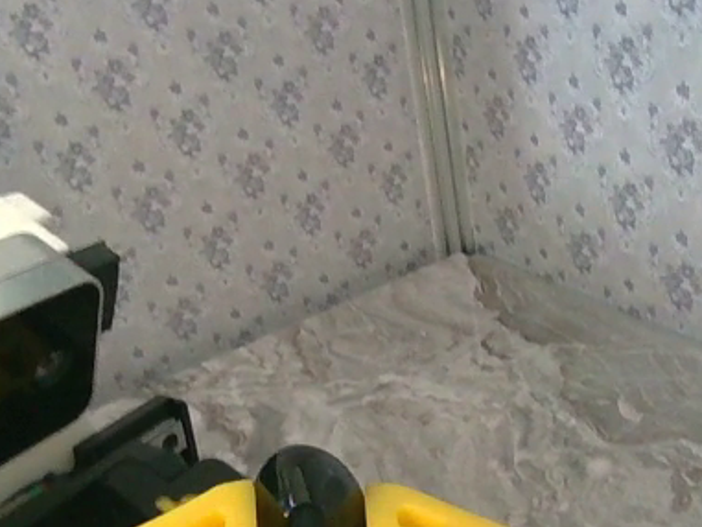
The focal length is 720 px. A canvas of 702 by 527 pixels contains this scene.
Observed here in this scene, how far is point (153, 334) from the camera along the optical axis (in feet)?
2.53

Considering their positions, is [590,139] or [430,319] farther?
[430,319]

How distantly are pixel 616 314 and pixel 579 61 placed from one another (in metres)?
0.24

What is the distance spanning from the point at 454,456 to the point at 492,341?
165mm

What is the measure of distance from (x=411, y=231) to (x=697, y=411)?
16.79 inches

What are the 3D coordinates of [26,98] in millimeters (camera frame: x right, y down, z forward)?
(-300, -153, 645)

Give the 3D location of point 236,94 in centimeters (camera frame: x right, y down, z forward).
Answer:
(-12.0, -17.7, 74.6)

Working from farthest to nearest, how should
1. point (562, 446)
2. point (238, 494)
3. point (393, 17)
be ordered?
1. point (393, 17)
2. point (562, 446)
3. point (238, 494)

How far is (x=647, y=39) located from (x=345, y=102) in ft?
1.07

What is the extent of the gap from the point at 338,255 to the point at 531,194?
232 mm

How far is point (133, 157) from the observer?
708mm

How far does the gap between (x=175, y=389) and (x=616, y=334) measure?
421 millimetres

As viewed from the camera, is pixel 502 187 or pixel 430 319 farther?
pixel 502 187

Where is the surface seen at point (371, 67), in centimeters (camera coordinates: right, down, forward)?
(2.2, -22.3, 81.6)

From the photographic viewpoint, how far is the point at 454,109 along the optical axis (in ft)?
2.81

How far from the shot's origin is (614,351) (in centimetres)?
64.5

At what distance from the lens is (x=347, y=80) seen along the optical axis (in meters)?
0.81

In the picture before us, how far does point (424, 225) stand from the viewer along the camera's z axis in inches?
36.04

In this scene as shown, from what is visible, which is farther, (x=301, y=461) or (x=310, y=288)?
(x=310, y=288)

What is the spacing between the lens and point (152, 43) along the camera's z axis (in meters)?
0.69

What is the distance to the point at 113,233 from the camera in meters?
0.72

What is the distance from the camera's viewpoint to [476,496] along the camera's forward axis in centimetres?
51.2

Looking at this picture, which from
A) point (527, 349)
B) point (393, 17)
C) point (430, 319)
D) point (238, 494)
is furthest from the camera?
point (393, 17)
